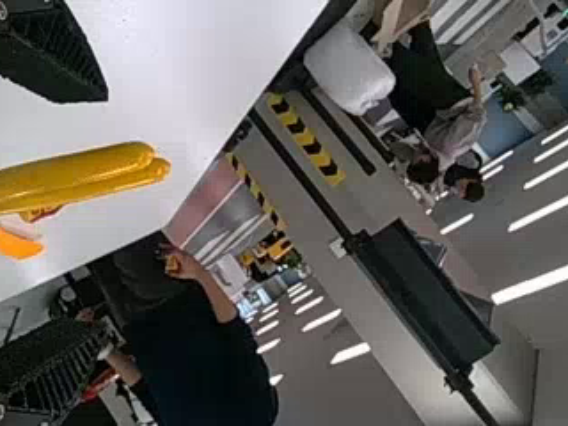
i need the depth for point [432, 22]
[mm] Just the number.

3909

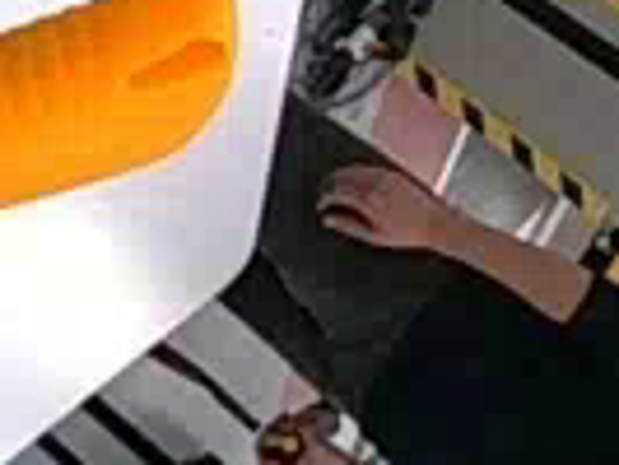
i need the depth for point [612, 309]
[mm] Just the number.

1241

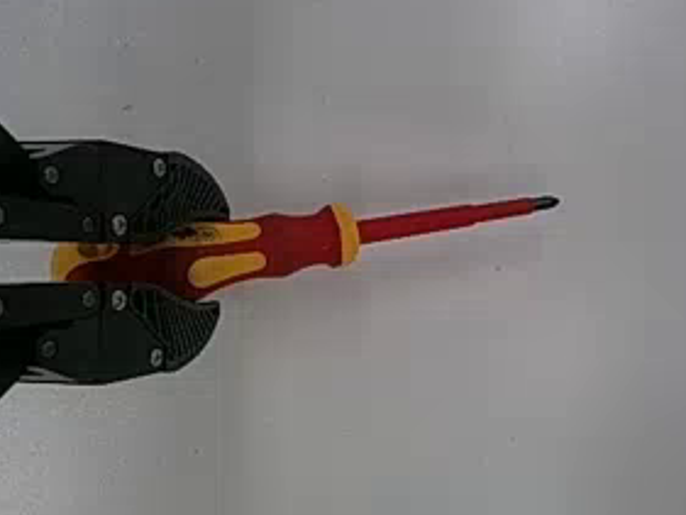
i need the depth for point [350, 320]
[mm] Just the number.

242

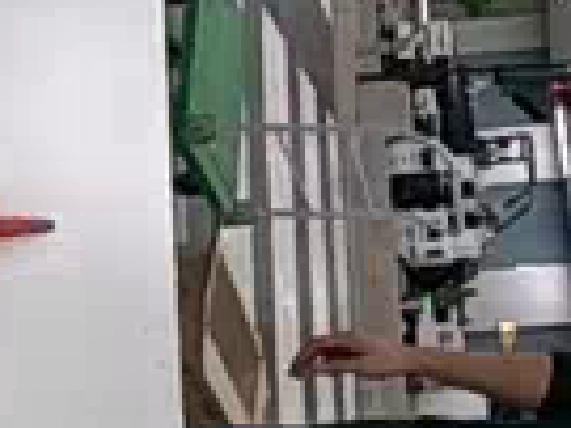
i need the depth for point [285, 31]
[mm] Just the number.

5202

